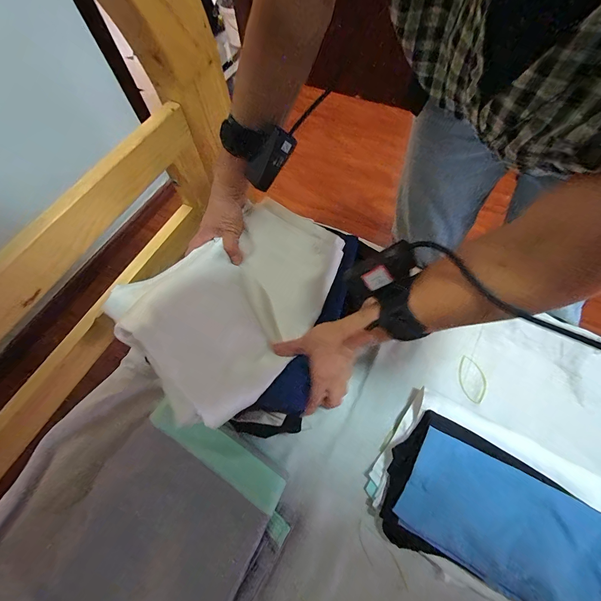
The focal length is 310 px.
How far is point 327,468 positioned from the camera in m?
0.453

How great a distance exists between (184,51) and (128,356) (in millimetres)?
459

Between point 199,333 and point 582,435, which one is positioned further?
point 582,435

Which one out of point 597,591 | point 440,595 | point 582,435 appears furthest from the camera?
point 582,435

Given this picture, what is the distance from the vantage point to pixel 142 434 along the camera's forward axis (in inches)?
18.08

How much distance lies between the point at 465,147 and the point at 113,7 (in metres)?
0.428

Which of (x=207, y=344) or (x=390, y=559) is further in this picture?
(x=390, y=559)

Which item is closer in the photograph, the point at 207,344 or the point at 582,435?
the point at 207,344

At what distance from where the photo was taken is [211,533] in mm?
390

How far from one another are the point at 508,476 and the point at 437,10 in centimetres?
47.4

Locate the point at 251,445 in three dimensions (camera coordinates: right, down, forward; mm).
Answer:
(-74, 218, 466)

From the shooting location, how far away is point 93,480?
0.436 m

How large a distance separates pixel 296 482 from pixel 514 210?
511mm

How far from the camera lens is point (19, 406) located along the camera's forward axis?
15.26 inches

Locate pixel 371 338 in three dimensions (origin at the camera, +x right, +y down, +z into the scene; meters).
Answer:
(0.074, 0.039, 0.324)

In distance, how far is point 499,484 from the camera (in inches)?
14.90

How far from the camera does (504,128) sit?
0.631ft

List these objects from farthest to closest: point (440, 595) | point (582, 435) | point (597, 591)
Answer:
point (582, 435), point (440, 595), point (597, 591)

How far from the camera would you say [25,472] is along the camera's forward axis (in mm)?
435

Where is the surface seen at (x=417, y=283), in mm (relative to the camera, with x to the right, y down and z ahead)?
(108, -15, 286)

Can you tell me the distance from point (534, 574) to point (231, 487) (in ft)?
1.186

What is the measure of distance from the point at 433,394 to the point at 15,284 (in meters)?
0.531

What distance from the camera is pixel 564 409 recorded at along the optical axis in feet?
1.561
